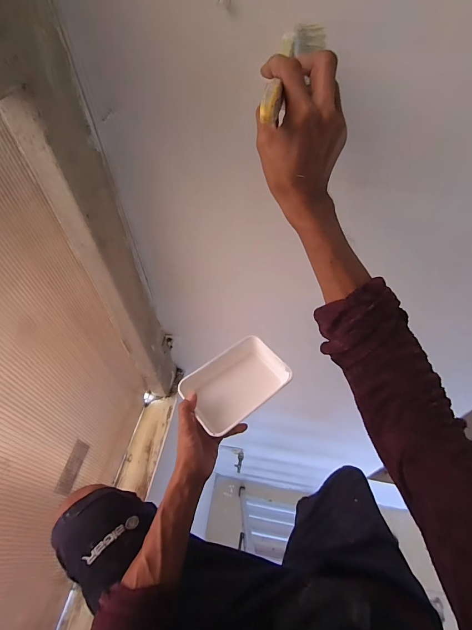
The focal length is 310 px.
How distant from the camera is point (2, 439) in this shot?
436 mm

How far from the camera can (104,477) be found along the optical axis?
75.9cm

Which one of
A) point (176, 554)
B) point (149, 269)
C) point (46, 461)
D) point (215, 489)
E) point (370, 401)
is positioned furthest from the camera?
point (215, 489)

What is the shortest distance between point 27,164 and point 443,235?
36.47 inches

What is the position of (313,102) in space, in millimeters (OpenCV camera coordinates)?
(67, -182, 267)

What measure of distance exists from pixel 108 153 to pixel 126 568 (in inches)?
22.97

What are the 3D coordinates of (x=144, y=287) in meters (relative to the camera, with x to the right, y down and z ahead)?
(-0.202, -0.061, 0.687)

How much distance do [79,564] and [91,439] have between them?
0.307 metres

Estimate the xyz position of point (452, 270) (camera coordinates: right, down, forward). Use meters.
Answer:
(0.590, -0.120, 0.846)

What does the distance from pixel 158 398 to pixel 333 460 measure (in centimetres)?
92.3

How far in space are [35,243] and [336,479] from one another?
840mm

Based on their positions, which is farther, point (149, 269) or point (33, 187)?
point (149, 269)

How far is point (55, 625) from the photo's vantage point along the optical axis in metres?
0.659

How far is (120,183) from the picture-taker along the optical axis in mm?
525

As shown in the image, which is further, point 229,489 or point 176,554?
point 229,489

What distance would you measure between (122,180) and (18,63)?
0.215 meters

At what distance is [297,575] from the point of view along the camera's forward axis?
48.5 cm

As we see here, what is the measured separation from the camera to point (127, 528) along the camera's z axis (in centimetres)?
42.7

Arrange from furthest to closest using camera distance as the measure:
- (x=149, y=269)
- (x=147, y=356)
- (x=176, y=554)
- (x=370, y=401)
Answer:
1. (x=147, y=356)
2. (x=149, y=269)
3. (x=176, y=554)
4. (x=370, y=401)

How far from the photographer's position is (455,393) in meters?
0.890

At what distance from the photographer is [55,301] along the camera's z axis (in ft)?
1.617

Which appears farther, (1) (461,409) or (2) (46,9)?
(1) (461,409)

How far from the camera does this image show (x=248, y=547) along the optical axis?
1068 mm
